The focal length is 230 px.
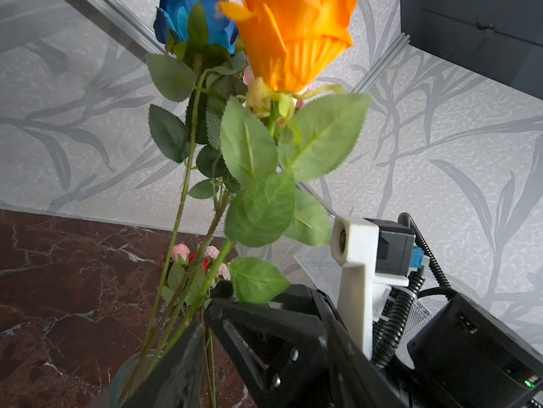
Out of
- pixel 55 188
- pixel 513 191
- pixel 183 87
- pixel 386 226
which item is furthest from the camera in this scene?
pixel 513 191

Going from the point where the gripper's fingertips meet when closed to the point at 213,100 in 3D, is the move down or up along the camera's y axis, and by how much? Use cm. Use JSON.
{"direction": "up", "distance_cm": 12.4}

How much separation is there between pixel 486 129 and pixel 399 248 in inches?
30.24

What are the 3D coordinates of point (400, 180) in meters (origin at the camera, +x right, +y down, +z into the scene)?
(0.412, -0.069, 0.746)

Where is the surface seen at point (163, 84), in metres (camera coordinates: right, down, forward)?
(-0.084, -0.086, 0.174)

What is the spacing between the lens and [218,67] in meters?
0.166

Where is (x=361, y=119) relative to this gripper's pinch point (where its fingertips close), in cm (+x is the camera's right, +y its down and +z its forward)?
(4.8, -8.9, 2.0)

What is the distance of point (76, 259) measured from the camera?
432mm

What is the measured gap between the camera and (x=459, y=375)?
5.97 inches

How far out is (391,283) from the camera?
6.14 inches

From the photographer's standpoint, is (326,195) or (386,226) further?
(326,195)

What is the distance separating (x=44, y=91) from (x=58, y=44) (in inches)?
3.02

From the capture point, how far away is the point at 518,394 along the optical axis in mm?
137

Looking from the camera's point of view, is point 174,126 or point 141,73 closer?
point 174,126

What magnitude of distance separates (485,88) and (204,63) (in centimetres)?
87.4

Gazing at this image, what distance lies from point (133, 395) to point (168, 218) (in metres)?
0.711

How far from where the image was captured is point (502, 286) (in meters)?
0.591

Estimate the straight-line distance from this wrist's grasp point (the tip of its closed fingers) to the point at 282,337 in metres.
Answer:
0.058

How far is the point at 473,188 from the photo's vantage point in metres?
0.656

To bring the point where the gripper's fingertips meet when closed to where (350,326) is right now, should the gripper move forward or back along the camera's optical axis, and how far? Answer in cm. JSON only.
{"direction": "forward", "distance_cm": 6.8}

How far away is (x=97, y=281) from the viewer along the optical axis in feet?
1.414

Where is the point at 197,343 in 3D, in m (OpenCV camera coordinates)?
(-0.028, 0.048, 0.084)

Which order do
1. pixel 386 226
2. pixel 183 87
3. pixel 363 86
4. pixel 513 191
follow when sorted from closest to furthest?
1. pixel 386 226
2. pixel 183 87
3. pixel 513 191
4. pixel 363 86

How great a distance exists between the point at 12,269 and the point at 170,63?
0.426m

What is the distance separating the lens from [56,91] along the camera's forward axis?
14.74 inches

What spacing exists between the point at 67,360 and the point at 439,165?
3.094 feet

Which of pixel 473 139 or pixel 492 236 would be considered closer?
pixel 492 236
